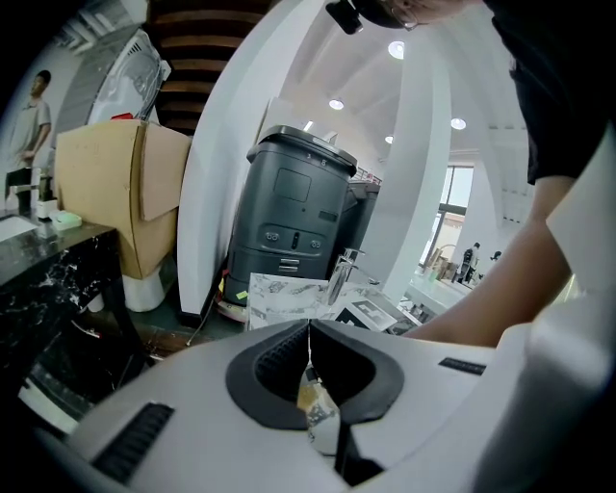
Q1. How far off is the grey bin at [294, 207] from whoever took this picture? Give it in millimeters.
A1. 651 mm.

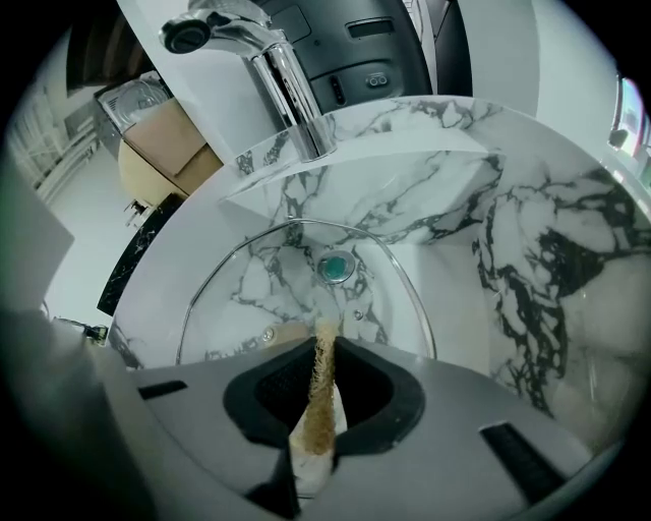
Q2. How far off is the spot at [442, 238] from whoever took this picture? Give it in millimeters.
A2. 175 mm.

